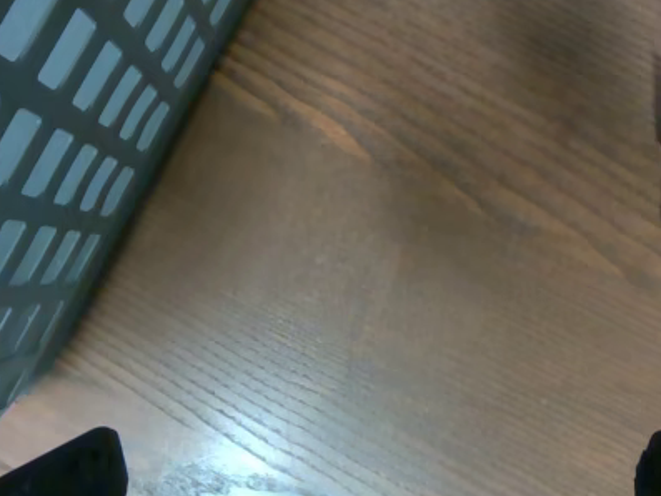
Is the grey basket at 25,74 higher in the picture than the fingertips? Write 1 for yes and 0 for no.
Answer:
1
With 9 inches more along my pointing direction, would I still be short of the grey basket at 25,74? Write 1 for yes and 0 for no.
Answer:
0
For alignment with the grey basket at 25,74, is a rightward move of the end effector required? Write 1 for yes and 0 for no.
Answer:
0
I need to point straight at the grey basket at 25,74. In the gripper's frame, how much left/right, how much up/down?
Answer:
left 4.2 inches / up 2.1 inches
